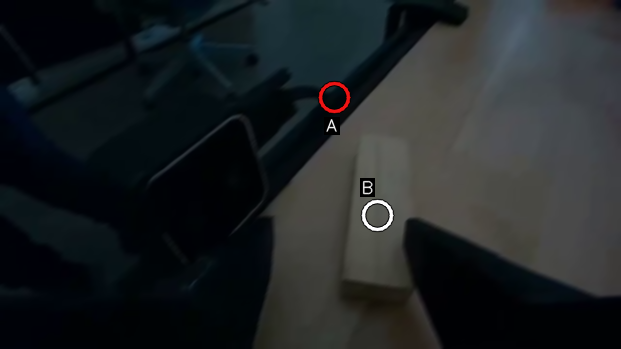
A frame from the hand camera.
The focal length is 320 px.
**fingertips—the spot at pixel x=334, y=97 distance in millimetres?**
about 105 mm

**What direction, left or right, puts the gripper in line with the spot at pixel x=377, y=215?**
right

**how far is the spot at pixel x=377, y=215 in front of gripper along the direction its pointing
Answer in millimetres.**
about 12 mm

